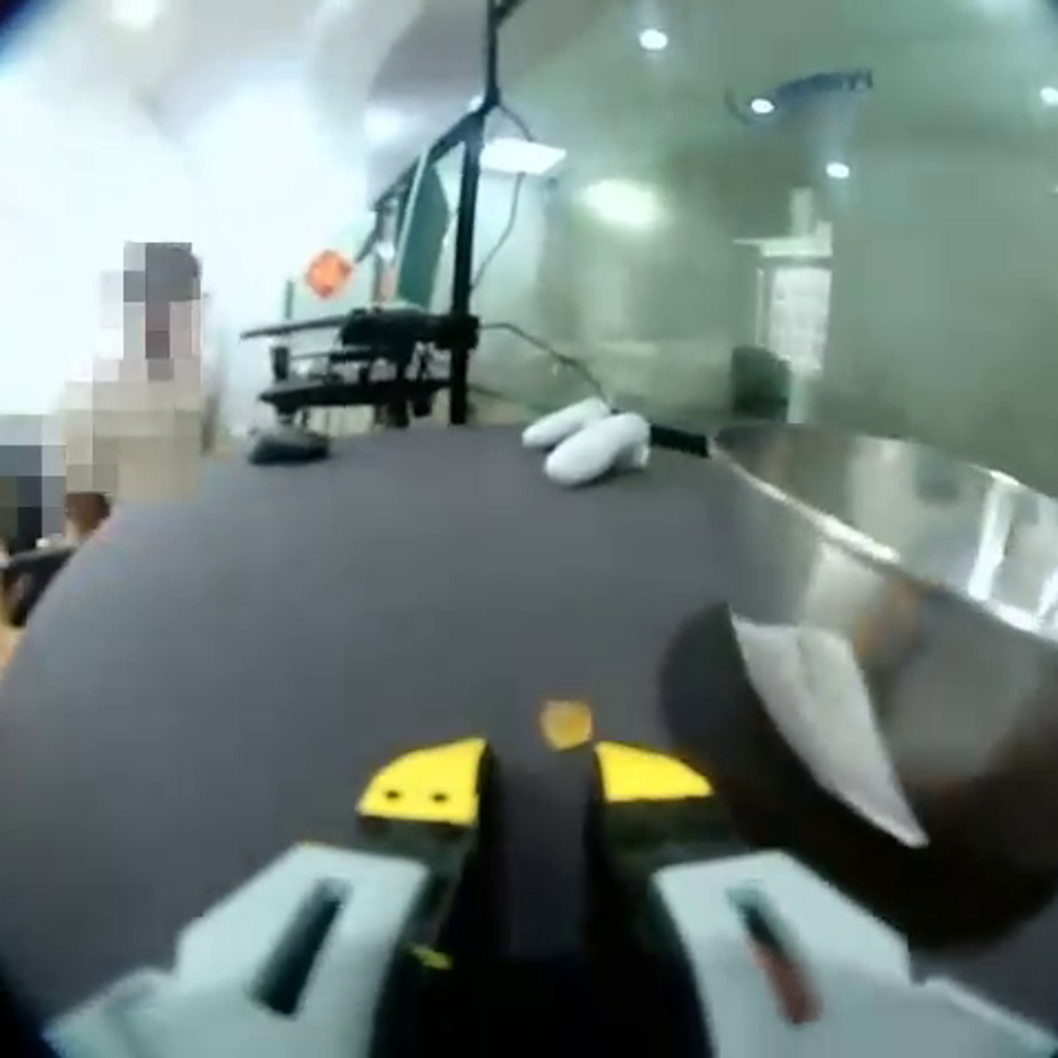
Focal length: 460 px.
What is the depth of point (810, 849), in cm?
8.6
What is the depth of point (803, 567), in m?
0.062
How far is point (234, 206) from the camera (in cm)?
222.7
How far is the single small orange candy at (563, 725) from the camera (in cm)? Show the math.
Real span ≈ 1.7 cm
Edges: (538, 725), (594, 725)
Span in pixels = 594 − 538 = 56 px
Distance = focal length × real span ÷ span in pixels = 460 × 1.7 ÷ 56 = 14.0 cm
